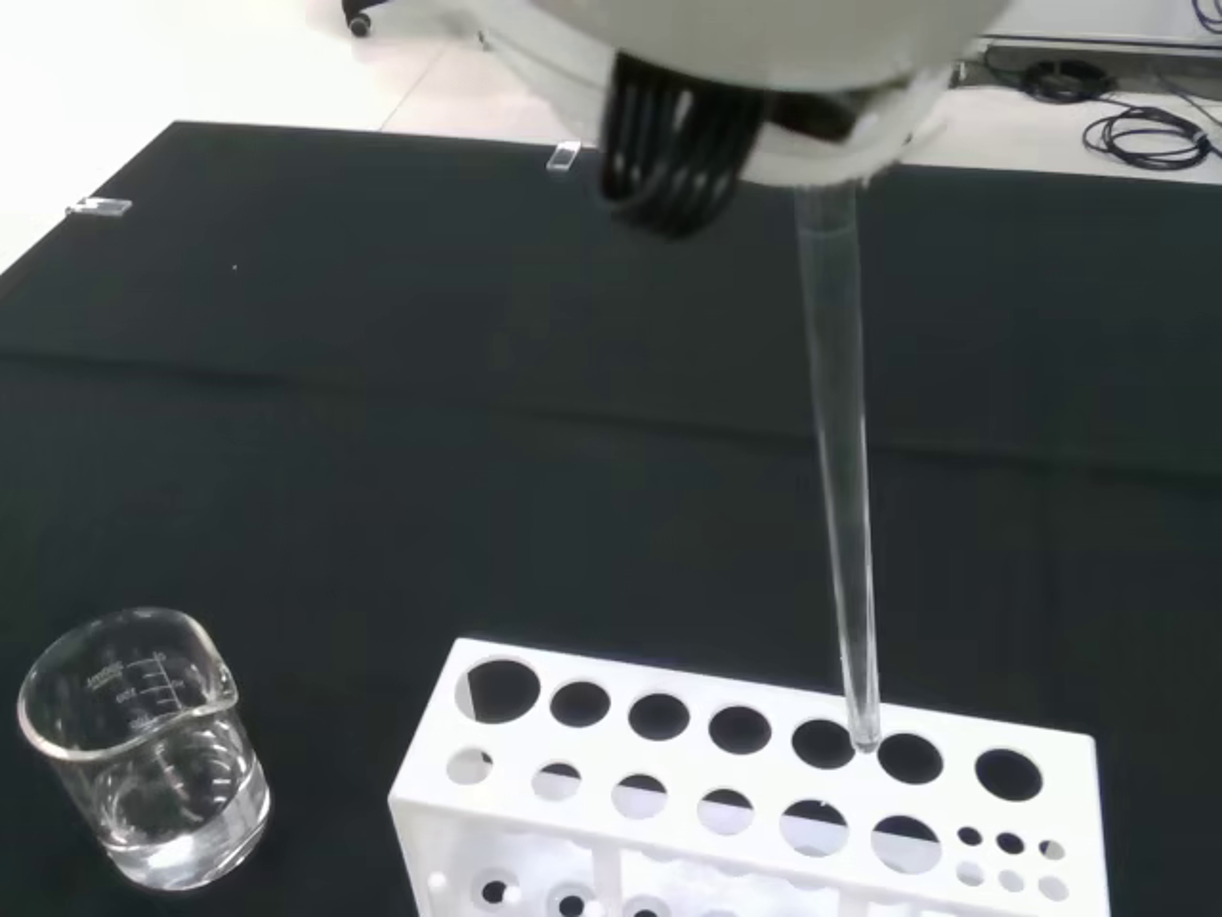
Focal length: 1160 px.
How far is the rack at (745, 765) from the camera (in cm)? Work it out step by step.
True size ~ 23.4 cm
Opposite edges: (396, 777), (1098, 777)
Size in pixels = 1098 - 396 = 702 px
Depth = focal length * true size / size in pixels = 1160 * 23.4 / 702 = 38.7 cm
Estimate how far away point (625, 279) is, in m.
0.798
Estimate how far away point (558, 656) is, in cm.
43.5
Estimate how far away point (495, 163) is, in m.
0.938
